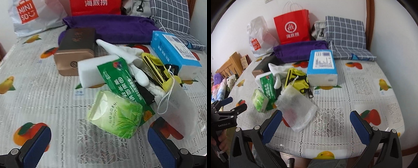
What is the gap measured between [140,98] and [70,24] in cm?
36.1

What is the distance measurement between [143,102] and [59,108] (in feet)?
0.499

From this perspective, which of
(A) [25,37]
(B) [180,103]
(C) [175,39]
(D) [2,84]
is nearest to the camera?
(B) [180,103]

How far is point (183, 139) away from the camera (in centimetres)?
15.9

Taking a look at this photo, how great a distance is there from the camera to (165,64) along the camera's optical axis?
0.282 metres

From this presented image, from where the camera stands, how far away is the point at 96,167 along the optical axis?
13.6 centimetres

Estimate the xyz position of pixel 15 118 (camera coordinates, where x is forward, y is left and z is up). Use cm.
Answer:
(17.5, 17.9, -6.7)

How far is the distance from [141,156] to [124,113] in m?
0.076

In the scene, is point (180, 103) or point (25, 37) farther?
point (25, 37)

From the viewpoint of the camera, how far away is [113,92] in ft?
0.628

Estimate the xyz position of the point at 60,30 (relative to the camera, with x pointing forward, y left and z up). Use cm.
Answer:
(41.6, 17.1, 22.2)

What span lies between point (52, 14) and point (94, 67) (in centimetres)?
36.5

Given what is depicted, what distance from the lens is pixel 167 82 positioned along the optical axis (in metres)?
0.192

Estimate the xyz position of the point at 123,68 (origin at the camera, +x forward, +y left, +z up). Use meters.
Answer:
(0.209, -0.036, 0.028)

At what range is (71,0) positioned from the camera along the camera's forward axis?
397 millimetres

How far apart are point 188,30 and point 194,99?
472 mm

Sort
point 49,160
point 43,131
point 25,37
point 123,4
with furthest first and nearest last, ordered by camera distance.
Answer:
point 123,4
point 25,37
point 49,160
point 43,131

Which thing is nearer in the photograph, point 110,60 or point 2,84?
point 110,60

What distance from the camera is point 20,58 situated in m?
0.306

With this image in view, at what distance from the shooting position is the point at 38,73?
0.848 ft

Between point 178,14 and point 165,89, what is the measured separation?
0.503 m

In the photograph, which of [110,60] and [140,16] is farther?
[140,16]

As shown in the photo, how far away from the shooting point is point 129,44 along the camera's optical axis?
340 mm
